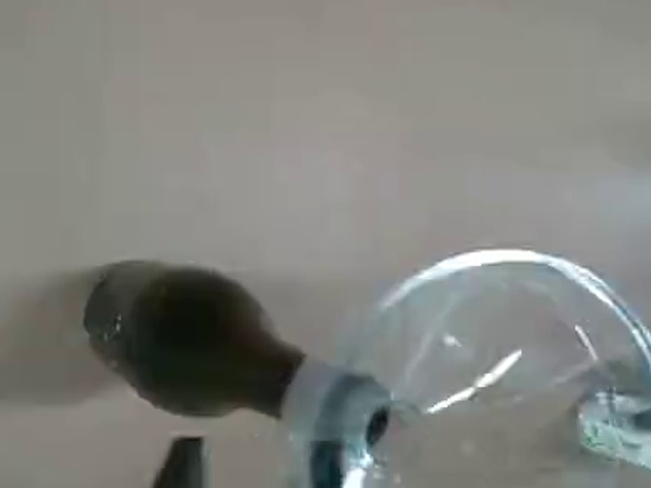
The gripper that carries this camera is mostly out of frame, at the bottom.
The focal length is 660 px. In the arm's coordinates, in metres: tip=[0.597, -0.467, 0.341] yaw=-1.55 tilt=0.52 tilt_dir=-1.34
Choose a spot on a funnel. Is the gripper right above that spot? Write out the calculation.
Funnel: pixel (495, 354)
Spot straight below the gripper: (261, 473)
Error right in the image ≈ 0.140 m
Error up in the image ≈ 0.008 m
Image right, in the arm's axes = (cos(yaw), sin(yaw)) = (cos(-1.55), sin(-1.55)) = (0.021, -1.000)
Image up, in the arm's axes = (-sin(yaw), cos(yaw)) = (1.000, 0.021)
Move = error right × image right + error up × image up = 0.140 × (0.021, -1.000) + 0.008 × (1.000, 0.021) = (0.011, -0.140) m
Target = tip + move = (0.597, -0.467) + (0.011, -0.140) = (0.608, -0.607) m
Distance to move = √(0.011² + (-0.140)²) = 0.140 m
Lined up (within 0.02 m)? 0.140 ≥ 0.02, so no
